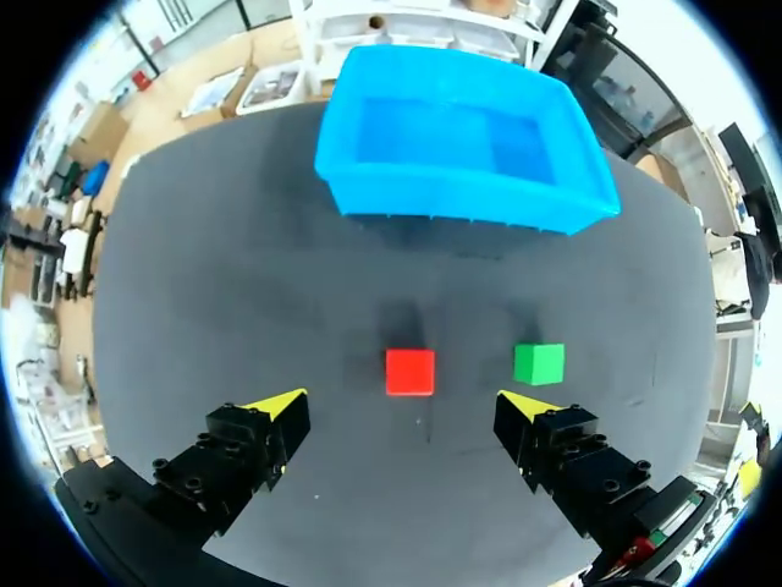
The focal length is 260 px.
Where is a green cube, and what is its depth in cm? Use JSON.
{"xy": [539, 363], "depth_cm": 16.6}
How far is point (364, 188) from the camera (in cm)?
15.8
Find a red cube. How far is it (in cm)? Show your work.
Location: (408, 366)
Edge pixels: (386, 372), (434, 372)
Size in the image = 434 - 386 = 48 px
Real size ≈ 3.0 cm
Distance = focal length * real size / size in the image = 260 * 3.0 / 48 = 16.2 cm
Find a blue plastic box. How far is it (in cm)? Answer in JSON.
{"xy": [433, 133], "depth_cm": 21.5}
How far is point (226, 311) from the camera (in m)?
0.180
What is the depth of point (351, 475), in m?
0.173
